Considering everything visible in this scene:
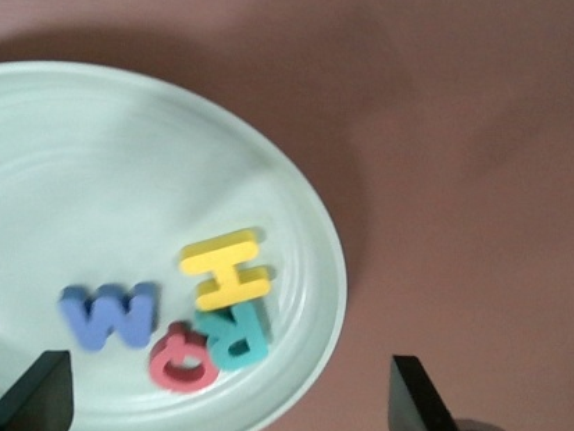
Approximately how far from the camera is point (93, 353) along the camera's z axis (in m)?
0.25

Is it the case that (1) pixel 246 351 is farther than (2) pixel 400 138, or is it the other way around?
(1) pixel 246 351

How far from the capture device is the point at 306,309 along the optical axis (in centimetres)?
23.5

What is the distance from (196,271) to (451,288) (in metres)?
0.12

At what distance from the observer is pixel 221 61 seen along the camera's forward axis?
0.18 metres

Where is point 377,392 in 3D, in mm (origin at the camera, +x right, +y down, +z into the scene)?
(47, 93, 291)

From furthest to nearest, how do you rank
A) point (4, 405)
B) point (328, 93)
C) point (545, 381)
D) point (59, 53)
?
1. point (545, 381)
2. point (328, 93)
3. point (59, 53)
4. point (4, 405)

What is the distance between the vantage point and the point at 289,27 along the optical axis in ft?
0.59

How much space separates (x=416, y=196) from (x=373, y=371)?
0.342ft

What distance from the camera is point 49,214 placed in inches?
8.13

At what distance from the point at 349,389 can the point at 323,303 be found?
0.09 m

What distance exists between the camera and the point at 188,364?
260 mm

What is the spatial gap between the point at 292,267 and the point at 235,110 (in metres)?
0.07

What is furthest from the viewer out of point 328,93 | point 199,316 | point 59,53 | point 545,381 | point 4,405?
point 545,381

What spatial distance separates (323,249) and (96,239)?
9.1cm

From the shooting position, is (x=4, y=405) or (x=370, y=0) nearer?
(x=4, y=405)

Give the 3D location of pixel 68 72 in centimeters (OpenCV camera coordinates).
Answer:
(-6.4, -4.2, 15.2)

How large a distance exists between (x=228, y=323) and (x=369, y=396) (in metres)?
0.10

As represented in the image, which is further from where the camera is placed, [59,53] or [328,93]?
[328,93]

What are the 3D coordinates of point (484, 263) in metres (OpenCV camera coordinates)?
(0.089, 0.021, 0.250)

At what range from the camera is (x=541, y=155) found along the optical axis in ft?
0.73

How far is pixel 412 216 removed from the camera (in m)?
0.23

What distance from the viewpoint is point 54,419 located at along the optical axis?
0.455 ft
